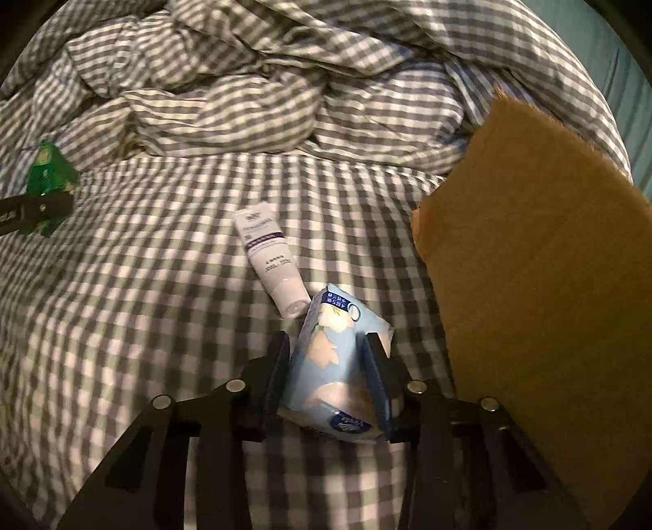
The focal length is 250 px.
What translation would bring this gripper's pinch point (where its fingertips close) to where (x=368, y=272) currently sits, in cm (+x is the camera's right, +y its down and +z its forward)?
(3.0, -3.7, 5.4)

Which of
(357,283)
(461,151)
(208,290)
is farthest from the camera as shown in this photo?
(461,151)

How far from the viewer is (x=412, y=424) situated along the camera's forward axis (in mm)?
65

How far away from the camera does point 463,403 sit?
69mm

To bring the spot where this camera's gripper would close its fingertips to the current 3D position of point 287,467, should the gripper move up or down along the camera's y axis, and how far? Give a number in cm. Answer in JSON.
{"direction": "down", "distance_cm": 5.7}

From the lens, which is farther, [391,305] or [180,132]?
[180,132]

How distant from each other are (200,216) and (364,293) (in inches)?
5.84

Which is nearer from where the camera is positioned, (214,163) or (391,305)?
(391,305)

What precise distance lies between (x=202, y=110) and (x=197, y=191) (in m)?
0.117

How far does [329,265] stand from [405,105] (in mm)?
213

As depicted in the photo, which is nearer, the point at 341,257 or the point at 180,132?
the point at 341,257

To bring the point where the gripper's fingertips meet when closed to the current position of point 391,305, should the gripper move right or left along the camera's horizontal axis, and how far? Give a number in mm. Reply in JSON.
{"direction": "right", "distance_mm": 44}

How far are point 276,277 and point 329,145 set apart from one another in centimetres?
20.8

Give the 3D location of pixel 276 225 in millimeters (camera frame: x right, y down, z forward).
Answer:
(-37, -37, 186)

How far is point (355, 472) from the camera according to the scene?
3.83 inches

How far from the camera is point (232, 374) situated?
4.77 inches

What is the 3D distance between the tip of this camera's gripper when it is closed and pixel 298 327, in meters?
0.026

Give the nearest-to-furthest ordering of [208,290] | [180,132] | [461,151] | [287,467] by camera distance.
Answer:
[287,467] → [208,290] → [180,132] → [461,151]

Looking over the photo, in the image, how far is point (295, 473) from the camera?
0.305ft

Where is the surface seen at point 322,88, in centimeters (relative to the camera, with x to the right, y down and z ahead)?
(-0.4, -21.6, 23.7)

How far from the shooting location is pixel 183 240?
0.570ft

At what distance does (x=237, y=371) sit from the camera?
0.123 meters

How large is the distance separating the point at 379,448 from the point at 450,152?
0.317 m

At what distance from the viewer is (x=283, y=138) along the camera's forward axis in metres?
0.259

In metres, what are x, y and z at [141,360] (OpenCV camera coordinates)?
(-0.107, 0.050, 0.110)

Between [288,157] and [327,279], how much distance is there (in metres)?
0.161

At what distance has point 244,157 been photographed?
0.247 meters
